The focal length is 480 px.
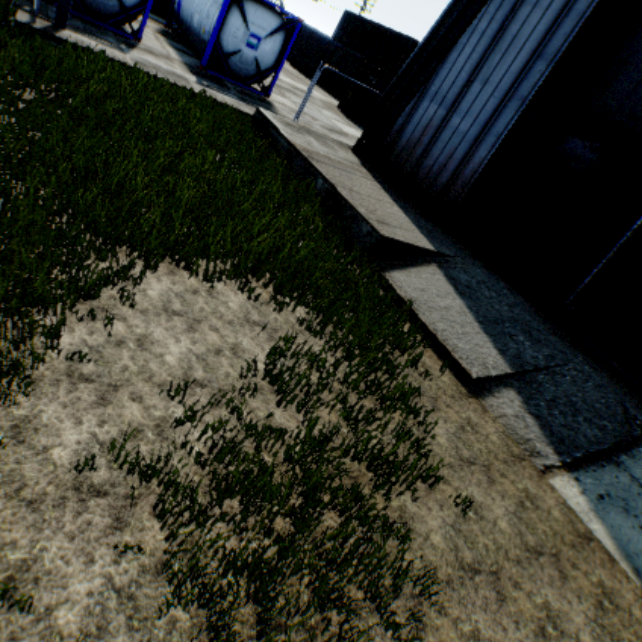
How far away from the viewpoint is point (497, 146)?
36.1 ft

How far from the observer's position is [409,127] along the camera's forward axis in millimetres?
13154

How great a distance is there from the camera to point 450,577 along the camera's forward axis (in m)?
4.18

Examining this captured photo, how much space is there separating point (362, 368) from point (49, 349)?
139 inches

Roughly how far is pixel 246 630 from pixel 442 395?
13.6 ft

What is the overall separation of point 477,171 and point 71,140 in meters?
8.71

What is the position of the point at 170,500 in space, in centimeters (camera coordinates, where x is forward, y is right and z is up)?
(314, -98, -114)

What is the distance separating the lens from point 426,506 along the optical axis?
4.70 metres

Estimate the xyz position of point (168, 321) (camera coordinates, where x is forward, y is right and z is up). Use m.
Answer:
(4.88, -1.58, 0.01)

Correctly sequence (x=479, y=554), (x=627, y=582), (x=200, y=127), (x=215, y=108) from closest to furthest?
1. (x=479, y=554)
2. (x=627, y=582)
3. (x=200, y=127)
4. (x=215, y=108)

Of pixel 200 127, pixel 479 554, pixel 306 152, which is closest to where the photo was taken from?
pixel 479 554

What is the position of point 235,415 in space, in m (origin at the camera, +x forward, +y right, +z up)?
(4.34, -0.78, -0.83)

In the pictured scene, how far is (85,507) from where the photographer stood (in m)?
3.04

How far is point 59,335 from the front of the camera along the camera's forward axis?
3.93 metres

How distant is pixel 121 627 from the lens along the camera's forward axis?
2679mm

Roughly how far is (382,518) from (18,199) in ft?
15.4

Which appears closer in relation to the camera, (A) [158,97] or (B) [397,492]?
(B) [397,492]

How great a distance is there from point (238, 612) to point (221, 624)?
272 millimetres

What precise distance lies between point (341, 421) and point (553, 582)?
7.69ft

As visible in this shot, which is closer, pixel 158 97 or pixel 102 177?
pixel 102 177

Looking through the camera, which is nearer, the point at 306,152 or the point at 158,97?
the point at 158,97

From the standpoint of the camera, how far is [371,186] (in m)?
11.5

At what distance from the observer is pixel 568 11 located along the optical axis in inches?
393
